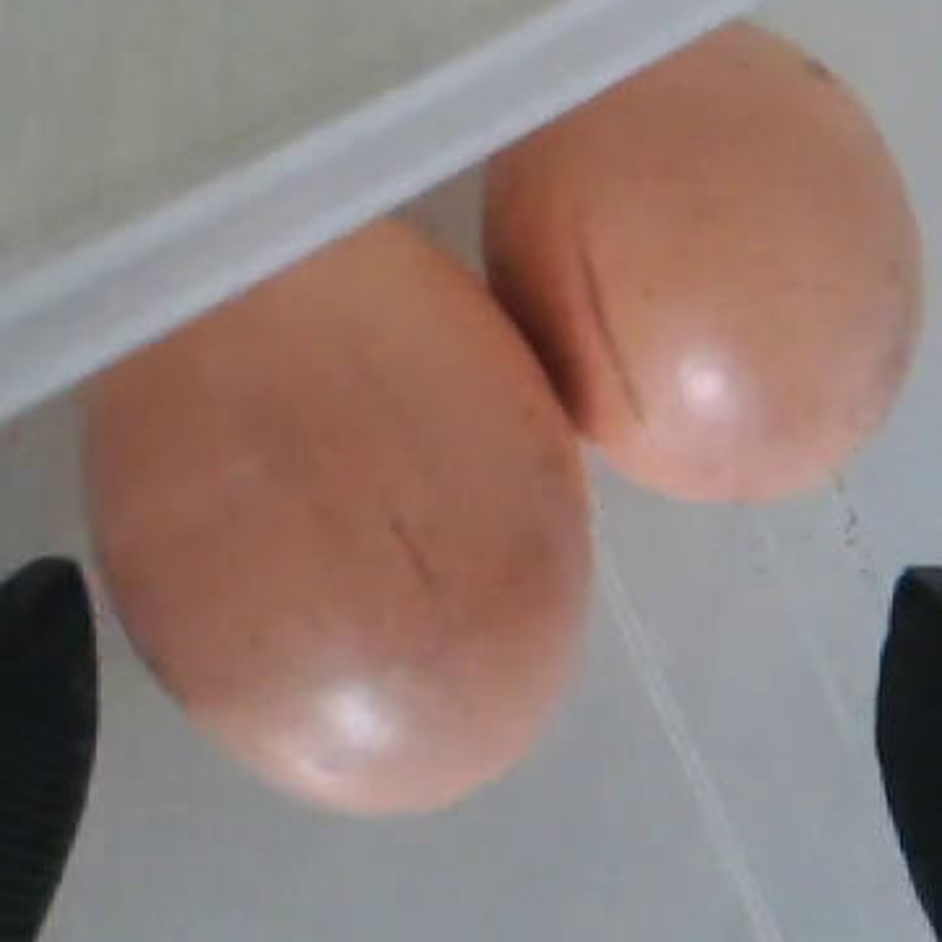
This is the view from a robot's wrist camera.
What movement along the gripper's own three axes takes its tips to the brown egg at (339, 495)?
Options: left by 13 millimetres / up by 23 millimetres / back by 13 millimetres | left by 13 millimetres / down by 23 millimetres / back by 13 millimetres
Answer: left by 13 millimetres / up by 23 millimetres / back by 13 millimetres
